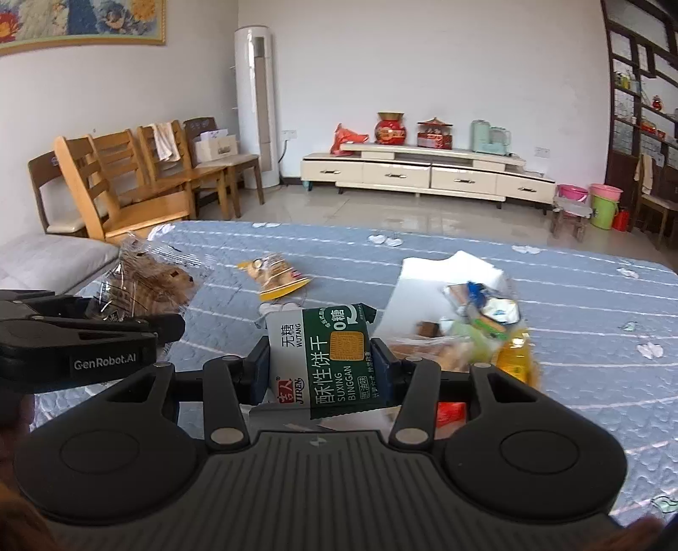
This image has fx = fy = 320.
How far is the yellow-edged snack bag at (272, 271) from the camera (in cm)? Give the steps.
Real size: about 6.9 cm
Endpoints: (265, 256), (285, 296)
Size in pixels = sqrt((285 - 265)^2 + (296 - 256)^2) = 45 px
Distance from the camera = focal length * real size / size in pixels = 320 * 6.9 / 45 = 49.1 cm
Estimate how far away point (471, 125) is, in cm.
237.4
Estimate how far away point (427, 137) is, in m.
2.43
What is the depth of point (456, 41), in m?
2.06
